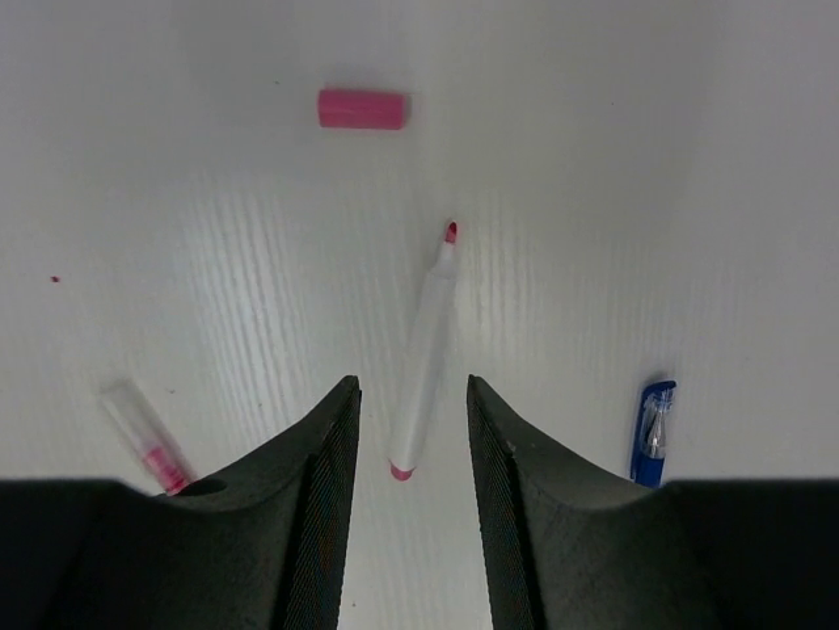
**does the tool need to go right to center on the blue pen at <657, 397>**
Yes.

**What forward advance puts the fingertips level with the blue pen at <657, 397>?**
3.7 cm.

